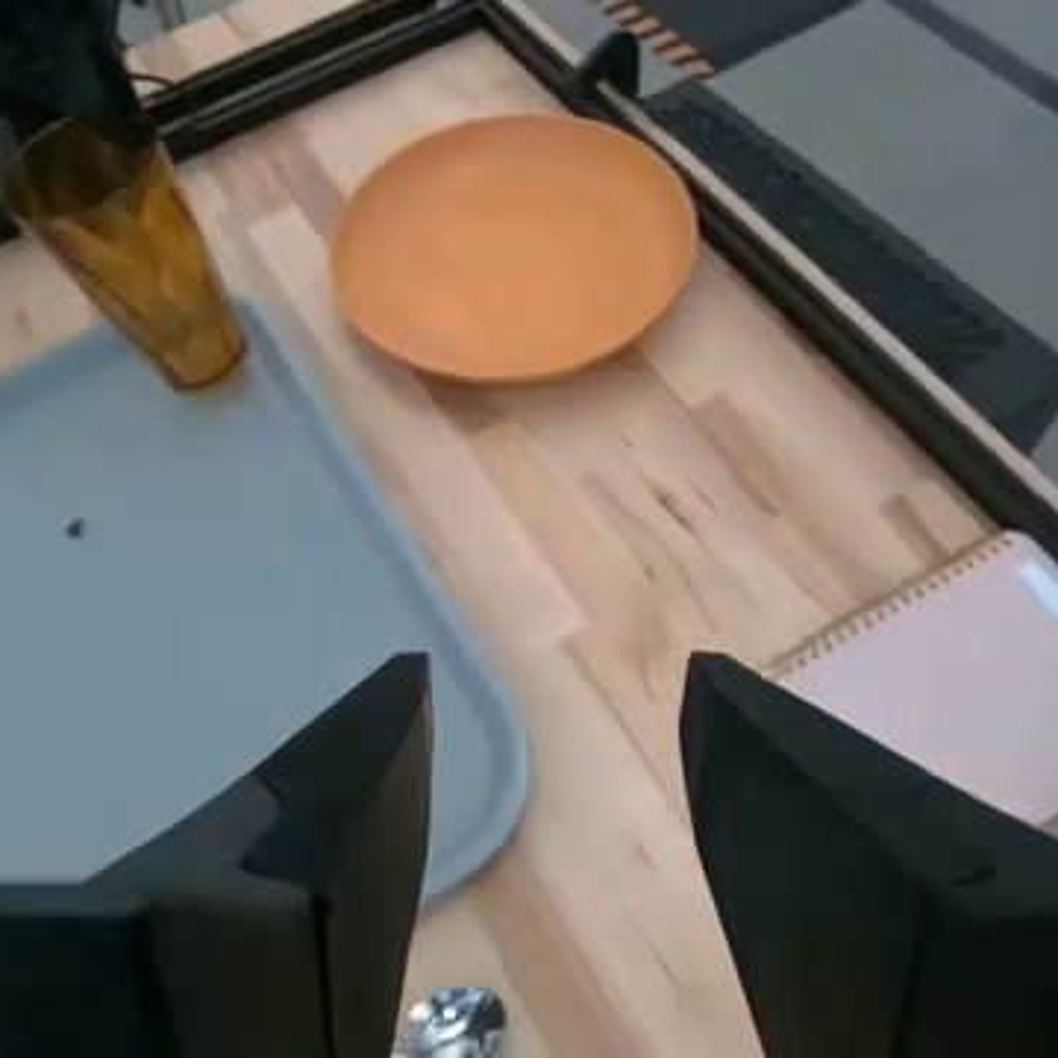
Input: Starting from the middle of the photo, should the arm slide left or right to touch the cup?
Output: left
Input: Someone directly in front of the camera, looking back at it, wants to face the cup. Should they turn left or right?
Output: right
